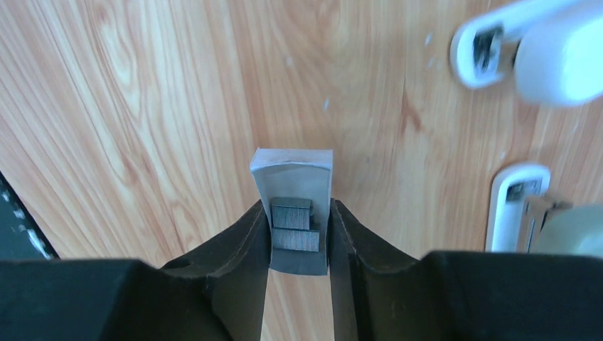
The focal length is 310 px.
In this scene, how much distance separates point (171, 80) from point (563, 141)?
0.211 metres

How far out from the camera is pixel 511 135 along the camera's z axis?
166 mm

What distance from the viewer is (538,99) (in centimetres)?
10.4

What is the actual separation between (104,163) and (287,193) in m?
0.099

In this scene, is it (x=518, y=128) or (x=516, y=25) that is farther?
(x=518, y=128)

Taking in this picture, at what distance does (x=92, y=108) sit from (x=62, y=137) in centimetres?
2.2

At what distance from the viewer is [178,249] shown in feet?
0.585

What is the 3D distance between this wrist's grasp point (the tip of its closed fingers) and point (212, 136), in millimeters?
50

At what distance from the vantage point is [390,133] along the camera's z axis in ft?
0.518

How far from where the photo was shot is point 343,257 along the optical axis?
0.277 ft

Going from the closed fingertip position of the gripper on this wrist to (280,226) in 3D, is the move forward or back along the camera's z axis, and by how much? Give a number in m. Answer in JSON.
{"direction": "back", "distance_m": 0.027}

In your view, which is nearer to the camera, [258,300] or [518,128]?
[258,300]

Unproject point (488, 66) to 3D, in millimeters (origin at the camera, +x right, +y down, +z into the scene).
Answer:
(85, -46, 136)

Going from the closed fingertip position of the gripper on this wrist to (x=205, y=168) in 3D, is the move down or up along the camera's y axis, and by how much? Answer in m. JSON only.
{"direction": "up", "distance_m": 0.018}

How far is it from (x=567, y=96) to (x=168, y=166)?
0.538 ft

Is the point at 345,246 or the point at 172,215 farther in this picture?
the point at 172,215

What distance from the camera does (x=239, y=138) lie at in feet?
0.497

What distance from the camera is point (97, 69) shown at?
131mm

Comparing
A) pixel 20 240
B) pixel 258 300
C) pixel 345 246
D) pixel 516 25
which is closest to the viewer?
pixel 345 246

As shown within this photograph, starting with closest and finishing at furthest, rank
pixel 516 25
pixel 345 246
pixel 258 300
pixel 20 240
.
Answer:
pixel 345 246
pixel 258 300
pixel 516 25
pixel 20 240

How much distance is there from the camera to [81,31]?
0.406 feet

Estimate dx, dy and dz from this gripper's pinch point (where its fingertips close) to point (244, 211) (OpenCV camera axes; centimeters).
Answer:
(-2.4, 0.6, 2.2)

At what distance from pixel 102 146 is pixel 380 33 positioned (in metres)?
0.141

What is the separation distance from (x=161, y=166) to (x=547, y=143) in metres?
0.211

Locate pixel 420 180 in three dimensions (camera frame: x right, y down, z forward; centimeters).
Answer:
(6.9, 0.7, 17.3)

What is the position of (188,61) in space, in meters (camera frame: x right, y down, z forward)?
(-0.048, -0.047, 0.133)

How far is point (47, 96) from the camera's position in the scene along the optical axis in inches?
5.26
